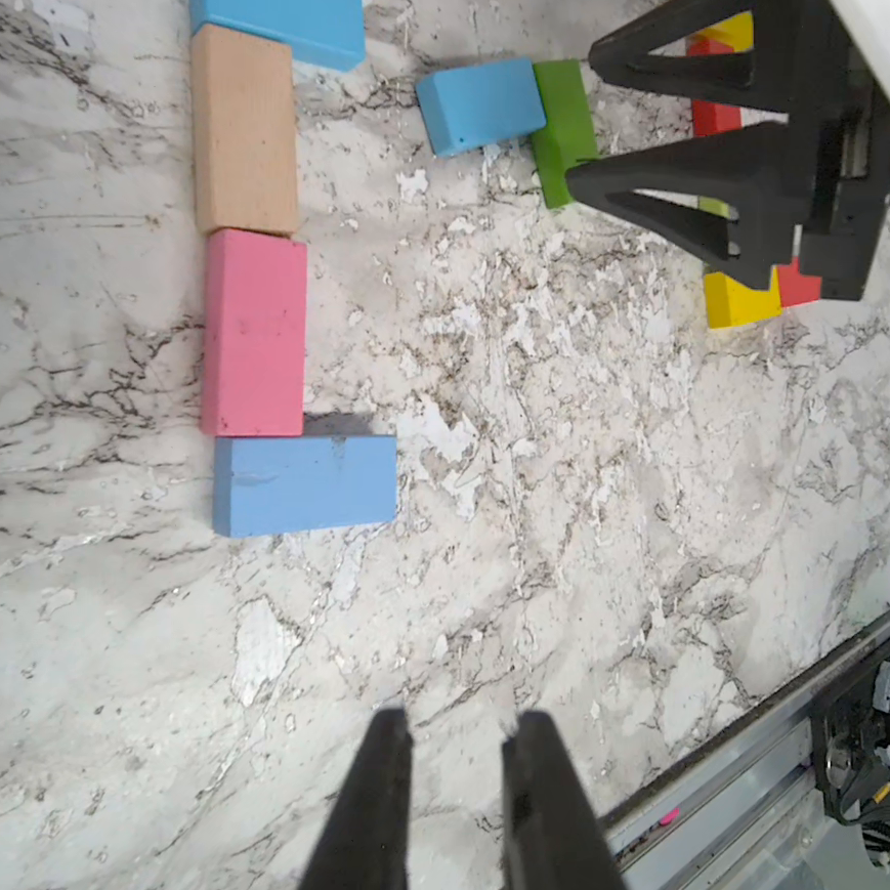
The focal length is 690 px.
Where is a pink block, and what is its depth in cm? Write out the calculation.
Position in the image: (257, 268)
Endpoints: (205, 331), (304, 335)
Apparent span = √((304 − 205)² + (335 − 331)²) = 99 px
True span ≈ 3.1 cm
Depth = focal length × true span ÷ apparent span = 690 × 3.1 ÷ 99 = 21.6 cm
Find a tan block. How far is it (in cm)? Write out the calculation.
Position in the image: (244, 85)
Endpoints: (241, 32), (249, 229)
Apparent span = √((249 − 241)² + (229 − 32)²) = 197 px
True span ≈ 6.0 cm
Depth = focal length × true span ÷ apparent span = 690 × 6.0 ÷ 197 = 21.0 cm
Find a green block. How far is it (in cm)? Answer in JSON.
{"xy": [564, 140], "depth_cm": 31.3}
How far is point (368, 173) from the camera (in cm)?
26.6
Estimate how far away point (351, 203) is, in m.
0.261
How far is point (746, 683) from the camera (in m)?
0.406
